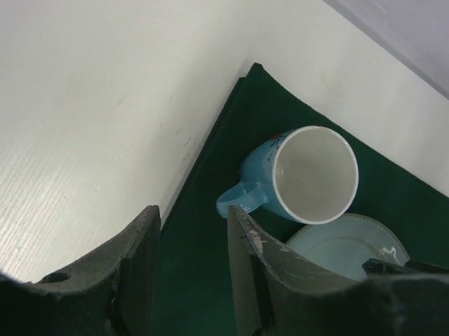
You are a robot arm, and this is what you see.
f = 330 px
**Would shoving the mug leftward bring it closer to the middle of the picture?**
yes

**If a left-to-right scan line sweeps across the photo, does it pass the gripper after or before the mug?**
before

